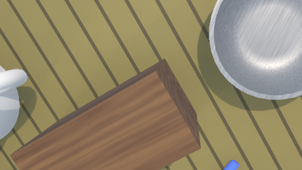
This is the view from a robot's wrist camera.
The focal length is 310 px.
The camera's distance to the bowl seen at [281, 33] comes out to 8.5 inches.
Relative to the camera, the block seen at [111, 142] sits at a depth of 6.8 inches.
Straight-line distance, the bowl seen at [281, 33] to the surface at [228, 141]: 3.4 inches.
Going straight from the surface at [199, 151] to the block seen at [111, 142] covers 3.7 inches.
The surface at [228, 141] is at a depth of 9.4 inches.
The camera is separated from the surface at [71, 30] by 9.3 inches.
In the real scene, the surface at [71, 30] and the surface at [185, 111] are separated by 4.3 inches, point to point.
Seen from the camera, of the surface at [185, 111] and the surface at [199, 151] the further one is the surface at [199, 151].
